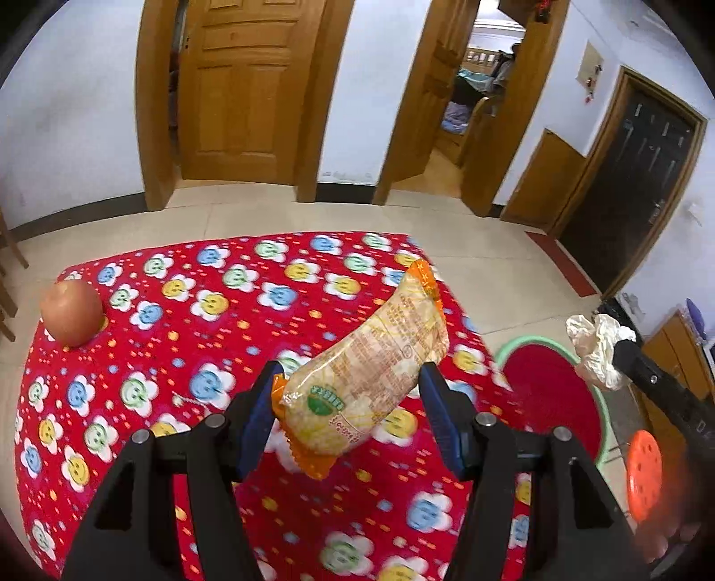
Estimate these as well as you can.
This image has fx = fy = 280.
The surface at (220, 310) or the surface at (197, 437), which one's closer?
surface at (197, 437)
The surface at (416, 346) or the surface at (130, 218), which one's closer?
surface at (416, 346)
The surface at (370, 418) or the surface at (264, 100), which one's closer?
surface at (370, 418)
